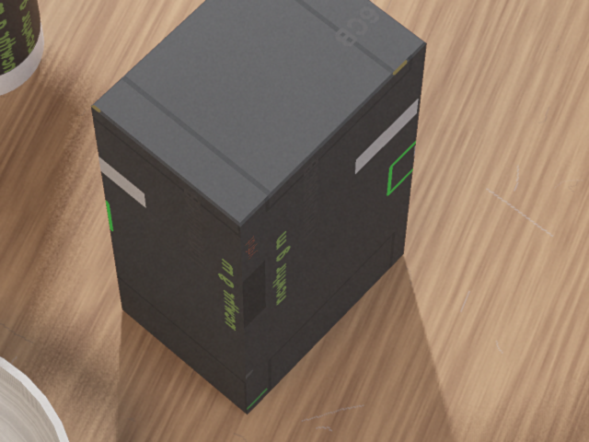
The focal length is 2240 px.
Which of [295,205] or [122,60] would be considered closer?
[295,205]

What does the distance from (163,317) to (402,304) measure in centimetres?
9.9

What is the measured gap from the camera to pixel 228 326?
80.2 centimetres

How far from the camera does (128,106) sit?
739mm

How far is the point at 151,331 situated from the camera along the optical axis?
875mm

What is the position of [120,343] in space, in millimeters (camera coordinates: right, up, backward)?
(-68, -48, -878)

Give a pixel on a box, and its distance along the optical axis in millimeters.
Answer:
[259,179], 727 millimeters

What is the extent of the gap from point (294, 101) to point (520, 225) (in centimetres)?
19.0

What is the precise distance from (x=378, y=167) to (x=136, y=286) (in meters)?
0.112

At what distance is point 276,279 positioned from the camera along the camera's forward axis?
78.5 centimetres

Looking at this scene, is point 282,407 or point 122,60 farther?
point 122,60

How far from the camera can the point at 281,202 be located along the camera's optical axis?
73.6 cm

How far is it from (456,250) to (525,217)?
3.2cm

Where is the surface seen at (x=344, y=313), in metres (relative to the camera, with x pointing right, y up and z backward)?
(0.020, -0.036, -0.881)

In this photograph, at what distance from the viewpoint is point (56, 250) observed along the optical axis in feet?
2.939

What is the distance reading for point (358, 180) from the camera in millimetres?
787

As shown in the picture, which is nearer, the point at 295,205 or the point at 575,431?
the point at 295,205

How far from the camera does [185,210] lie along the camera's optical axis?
29.38 inches
